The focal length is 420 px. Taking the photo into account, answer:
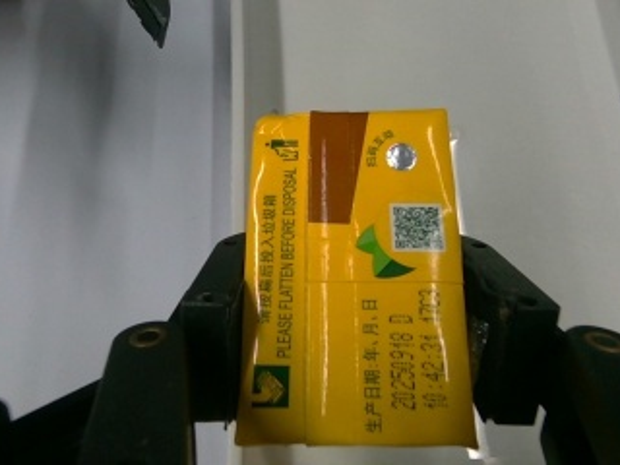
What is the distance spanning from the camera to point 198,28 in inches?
8.99

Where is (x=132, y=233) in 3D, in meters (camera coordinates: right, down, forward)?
(-0.082, 0.001, 0.195)

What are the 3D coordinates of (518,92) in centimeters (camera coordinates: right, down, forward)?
(10.7, -7.2, 21.6)

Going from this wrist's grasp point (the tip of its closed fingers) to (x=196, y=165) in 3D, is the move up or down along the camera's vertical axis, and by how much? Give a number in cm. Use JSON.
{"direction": "up", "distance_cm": 3.9}

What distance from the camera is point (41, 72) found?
21.8 cm

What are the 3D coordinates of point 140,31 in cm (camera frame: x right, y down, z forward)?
(-9.2, -10.9, 22.7)

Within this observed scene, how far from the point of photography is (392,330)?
0.078 m

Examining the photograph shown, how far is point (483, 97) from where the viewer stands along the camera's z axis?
0.707 feet

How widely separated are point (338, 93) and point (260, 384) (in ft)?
0.568

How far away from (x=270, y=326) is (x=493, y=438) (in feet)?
0.442

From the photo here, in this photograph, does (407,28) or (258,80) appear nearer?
(258,80)

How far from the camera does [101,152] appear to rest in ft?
0.678

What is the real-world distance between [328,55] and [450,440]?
199 millimetres

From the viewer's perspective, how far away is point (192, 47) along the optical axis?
22.5cm

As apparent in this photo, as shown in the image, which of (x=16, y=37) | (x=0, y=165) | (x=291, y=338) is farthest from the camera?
(x=16, y=37)

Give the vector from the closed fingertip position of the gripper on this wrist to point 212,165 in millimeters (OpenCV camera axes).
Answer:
(-56, -39, 93)

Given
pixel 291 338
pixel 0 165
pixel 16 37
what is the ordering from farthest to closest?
pixel 16 37 > pixel 0 165 > pixel 291 338

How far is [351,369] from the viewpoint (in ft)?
0.250

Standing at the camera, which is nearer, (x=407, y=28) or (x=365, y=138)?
(x=365, y=138)

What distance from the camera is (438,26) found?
228mm

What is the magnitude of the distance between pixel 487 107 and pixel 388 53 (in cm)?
5.9

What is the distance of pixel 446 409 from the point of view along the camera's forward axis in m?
0.074

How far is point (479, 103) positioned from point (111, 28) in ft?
0.657

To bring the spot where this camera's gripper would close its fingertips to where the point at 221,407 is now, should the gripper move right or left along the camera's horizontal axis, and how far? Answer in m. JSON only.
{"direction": "left", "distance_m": 0.024}

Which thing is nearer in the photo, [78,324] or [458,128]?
[78,324]

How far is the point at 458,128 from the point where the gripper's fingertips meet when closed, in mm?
132

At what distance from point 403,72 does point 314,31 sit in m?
0.053
